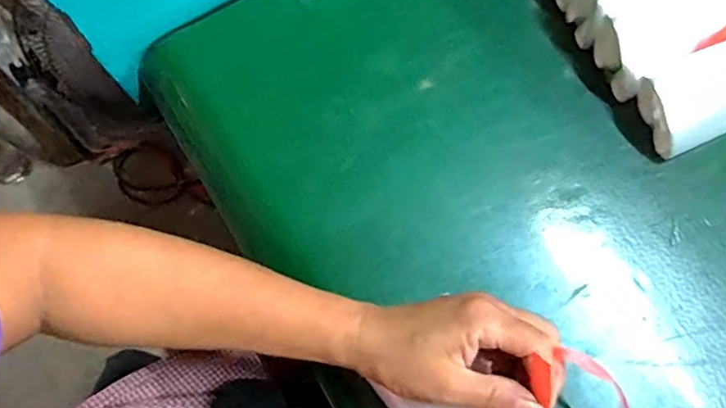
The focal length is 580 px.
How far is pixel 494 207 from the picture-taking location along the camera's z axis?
0.42m

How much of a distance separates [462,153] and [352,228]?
0.10 meters

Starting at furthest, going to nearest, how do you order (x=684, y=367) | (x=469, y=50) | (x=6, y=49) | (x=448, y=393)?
(x=6, y=49)
(x=469, y=50)
(x=684, y=367)
(x=448, y=393)

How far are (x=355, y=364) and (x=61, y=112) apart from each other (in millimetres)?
938

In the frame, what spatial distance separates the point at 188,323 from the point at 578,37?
35.9 centimetres

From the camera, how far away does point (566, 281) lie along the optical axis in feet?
1.32

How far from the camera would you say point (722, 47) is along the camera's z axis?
39.6cm

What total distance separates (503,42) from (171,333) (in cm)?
33.0

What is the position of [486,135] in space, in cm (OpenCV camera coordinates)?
(9.7, -5.3, 44.3)

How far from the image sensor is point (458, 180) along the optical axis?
433 mm

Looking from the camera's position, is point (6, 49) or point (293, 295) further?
point (6, 49)

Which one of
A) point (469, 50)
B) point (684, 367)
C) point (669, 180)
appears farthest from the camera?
point (469, 50)

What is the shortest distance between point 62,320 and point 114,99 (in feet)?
2.83

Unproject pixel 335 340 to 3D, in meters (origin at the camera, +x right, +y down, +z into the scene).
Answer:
(-0.015, 0.079, 0.338)

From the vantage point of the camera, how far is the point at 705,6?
0.41 m

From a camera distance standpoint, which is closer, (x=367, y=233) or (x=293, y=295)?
(x=293, y=295)

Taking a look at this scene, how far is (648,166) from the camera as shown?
1.387ft

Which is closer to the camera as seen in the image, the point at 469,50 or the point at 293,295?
the point at 293,295

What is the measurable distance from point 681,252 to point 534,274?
10.9 cm

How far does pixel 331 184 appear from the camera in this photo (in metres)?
0.44

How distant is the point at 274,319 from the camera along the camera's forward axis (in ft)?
1.11

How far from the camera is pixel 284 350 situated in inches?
13.63

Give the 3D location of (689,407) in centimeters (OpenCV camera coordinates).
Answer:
(21.7, 13.5, 36.8)
